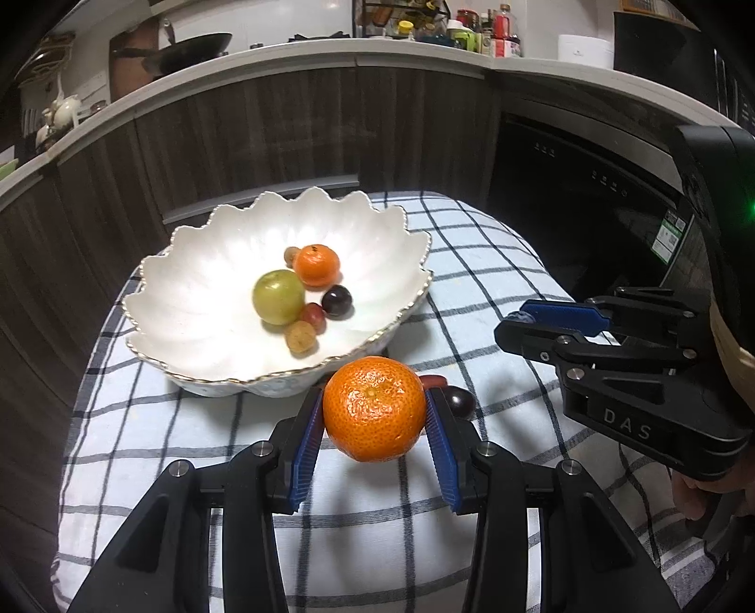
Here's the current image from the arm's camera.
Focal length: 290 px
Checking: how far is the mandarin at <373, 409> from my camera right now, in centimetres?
Its depth is about 10.0 cm.
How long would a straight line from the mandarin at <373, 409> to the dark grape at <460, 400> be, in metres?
About 0.101 m, straight-line.
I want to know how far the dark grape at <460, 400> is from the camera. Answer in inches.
Maybe 7.1 in.
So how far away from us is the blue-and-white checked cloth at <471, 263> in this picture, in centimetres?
It's roughly 32.4 cm from the lens.
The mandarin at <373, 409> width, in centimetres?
That'd be about 4.1 cm.
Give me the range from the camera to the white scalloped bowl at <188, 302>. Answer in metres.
Roughly 0.256 m.
